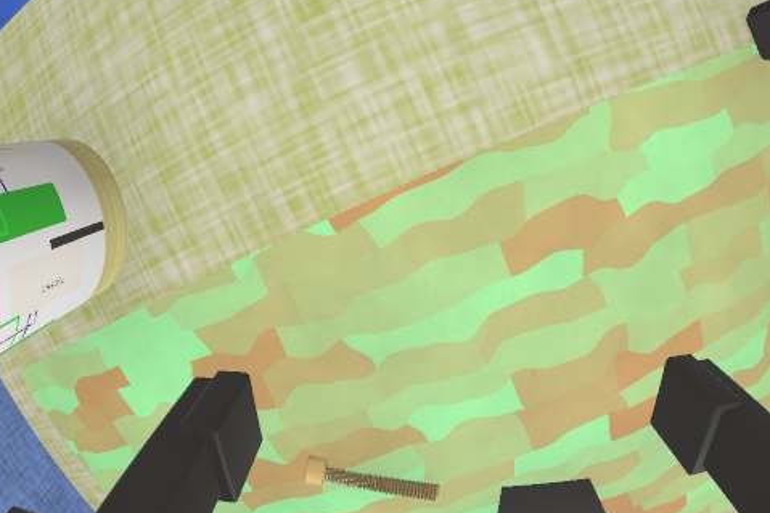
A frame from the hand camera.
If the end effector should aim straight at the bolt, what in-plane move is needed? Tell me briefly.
Shift 2.3 cm left and 8.9 cm down.
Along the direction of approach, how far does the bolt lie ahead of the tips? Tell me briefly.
Approx. 7.2 cm.
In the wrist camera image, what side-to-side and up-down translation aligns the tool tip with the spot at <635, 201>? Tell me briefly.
Shift it 7.0 cm right and 2.4 cm up.
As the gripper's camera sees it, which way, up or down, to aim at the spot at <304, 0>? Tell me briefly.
It has to go up to point at the spot at <304, 0>.
